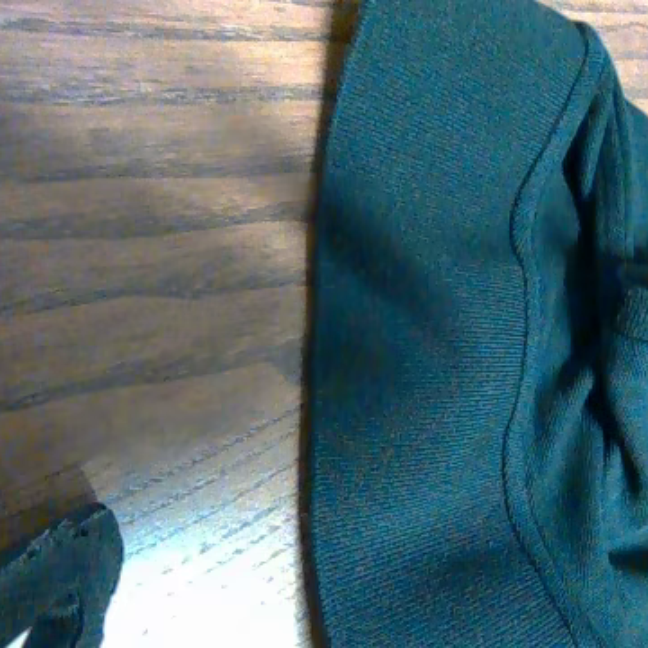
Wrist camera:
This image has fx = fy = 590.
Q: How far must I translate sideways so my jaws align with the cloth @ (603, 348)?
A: Right: 6.0 centimeters
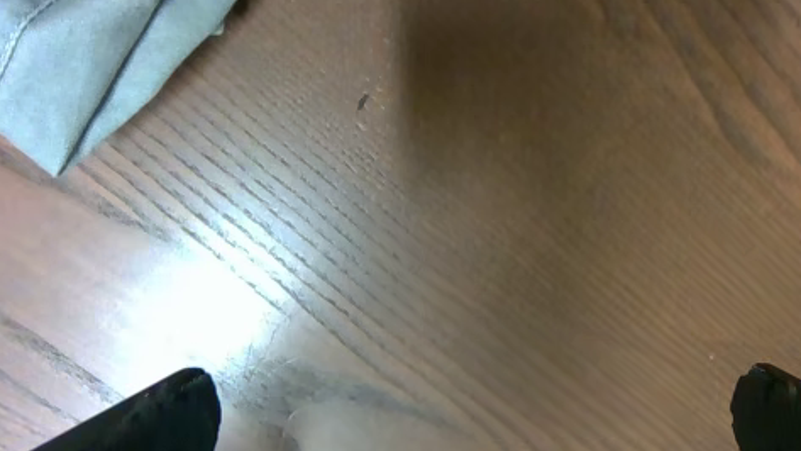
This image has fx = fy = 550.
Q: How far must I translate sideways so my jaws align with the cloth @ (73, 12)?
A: Left: 11.9 centimeters
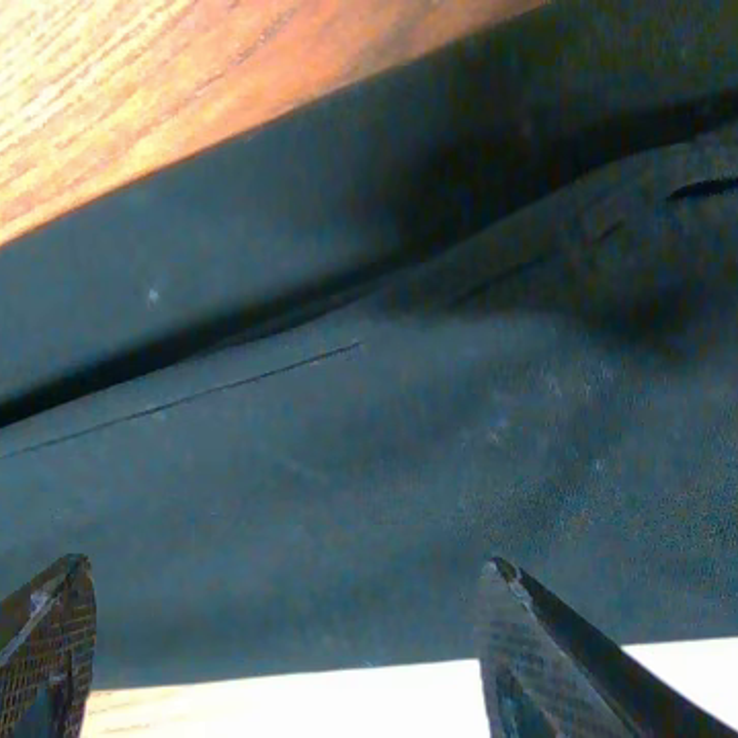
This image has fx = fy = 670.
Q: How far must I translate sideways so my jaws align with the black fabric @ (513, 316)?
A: Right: 6.4 centimeters
